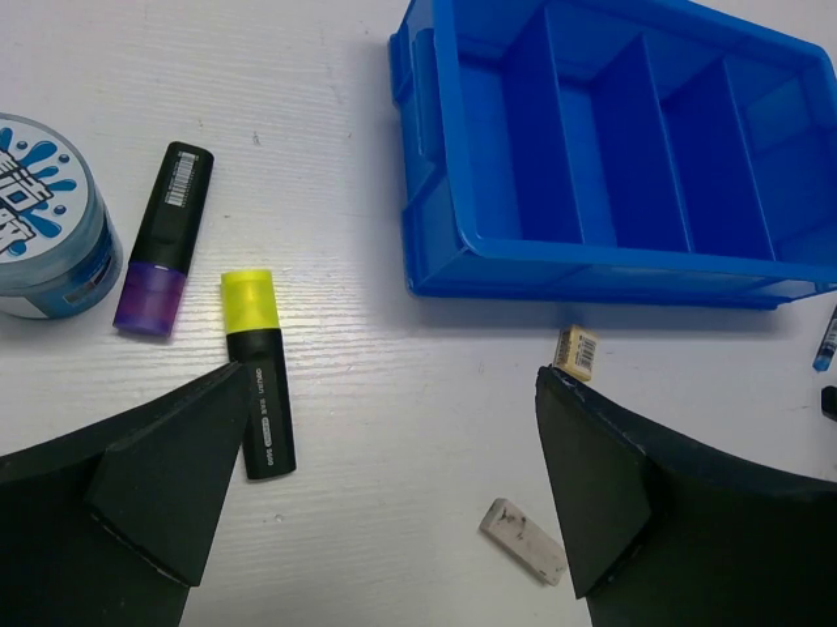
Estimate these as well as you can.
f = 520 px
The small beige eraser at pixel <506, 525> is approximately 0.022 meters in width.
The camera sees the small beige eraser at pixel <506, 525> at a depth of 0.292 meters.
